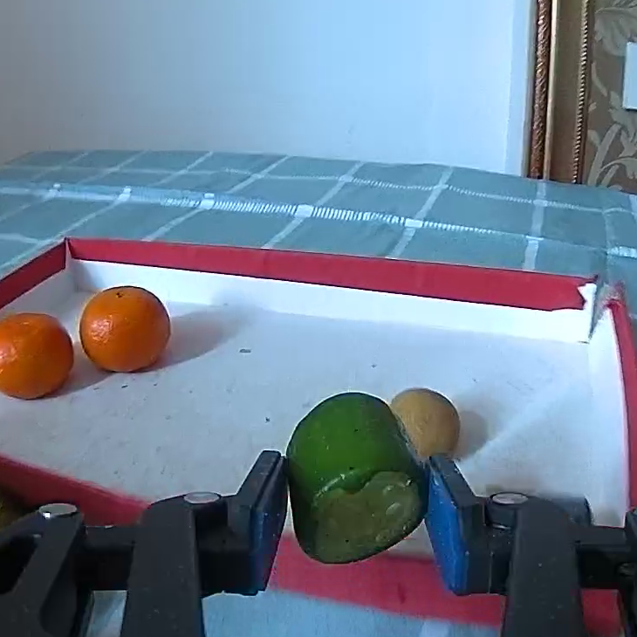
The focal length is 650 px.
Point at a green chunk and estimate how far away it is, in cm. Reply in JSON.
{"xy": [358, 488], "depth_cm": 12.3}
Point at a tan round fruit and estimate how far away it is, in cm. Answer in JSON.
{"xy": [430, 421], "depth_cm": 24.0}
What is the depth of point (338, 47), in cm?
85.0
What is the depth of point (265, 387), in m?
0.294
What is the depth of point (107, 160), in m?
0.708
